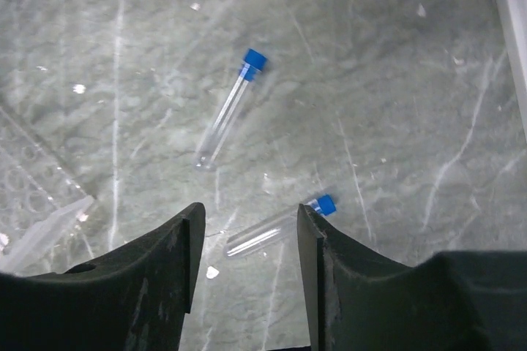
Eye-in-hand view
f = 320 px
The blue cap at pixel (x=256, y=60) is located 9.6 cm from the end effector's fingertips.
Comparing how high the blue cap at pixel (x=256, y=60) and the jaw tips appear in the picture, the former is higher.
